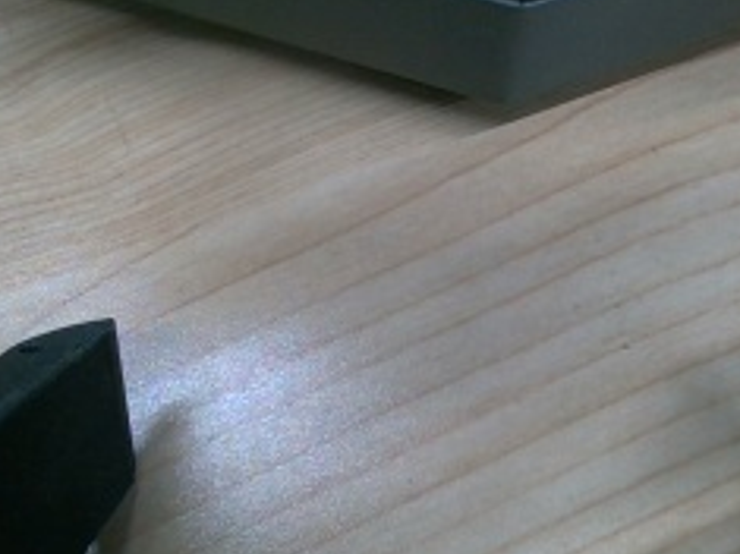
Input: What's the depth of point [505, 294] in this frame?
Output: Roughly 10.9 cm
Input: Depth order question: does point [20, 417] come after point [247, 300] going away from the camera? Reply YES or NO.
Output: NO
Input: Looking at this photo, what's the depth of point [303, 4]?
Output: Roughly 11.2 cm
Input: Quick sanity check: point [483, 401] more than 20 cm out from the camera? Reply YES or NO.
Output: NO
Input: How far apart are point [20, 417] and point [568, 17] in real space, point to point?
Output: Roughly 8.9 cm
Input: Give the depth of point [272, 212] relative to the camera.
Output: Roughly 11.8 cm
